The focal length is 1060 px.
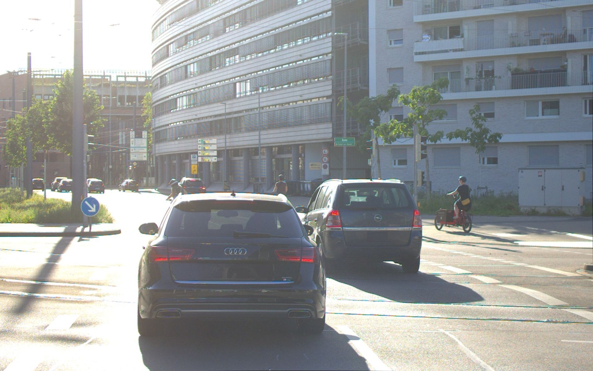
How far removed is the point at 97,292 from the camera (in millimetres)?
16074

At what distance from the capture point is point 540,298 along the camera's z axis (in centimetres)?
1467

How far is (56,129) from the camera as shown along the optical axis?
5035 cm

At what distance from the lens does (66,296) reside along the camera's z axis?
15.4 m

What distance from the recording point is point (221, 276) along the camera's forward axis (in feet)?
30.6

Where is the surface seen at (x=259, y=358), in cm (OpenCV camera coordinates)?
(-31, 157, 948)

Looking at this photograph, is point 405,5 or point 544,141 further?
point 405,5

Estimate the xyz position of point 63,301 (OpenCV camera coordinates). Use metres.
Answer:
(-3.19, 1.65, 14.63)

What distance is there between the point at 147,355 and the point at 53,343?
1.24 metres

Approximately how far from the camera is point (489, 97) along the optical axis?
7122 cm

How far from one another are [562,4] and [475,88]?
317 inches

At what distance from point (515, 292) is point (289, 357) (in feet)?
22.0

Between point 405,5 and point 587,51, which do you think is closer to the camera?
point 587,51

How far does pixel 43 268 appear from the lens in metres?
19.9

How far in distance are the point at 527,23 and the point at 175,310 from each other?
64384 millimetres

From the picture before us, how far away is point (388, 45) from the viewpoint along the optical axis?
76674 millimetres

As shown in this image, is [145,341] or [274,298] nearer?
[274,298]

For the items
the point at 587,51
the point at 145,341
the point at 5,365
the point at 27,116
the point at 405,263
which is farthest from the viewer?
the point at 27,116

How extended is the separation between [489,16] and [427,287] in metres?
57.4

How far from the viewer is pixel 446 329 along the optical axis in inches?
463

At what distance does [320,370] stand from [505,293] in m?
6.88

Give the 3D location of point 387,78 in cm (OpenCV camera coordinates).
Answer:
(677, -742, 7679)

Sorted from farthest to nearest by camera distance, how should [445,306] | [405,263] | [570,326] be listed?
[405,263] → [445,306] → [570,326]
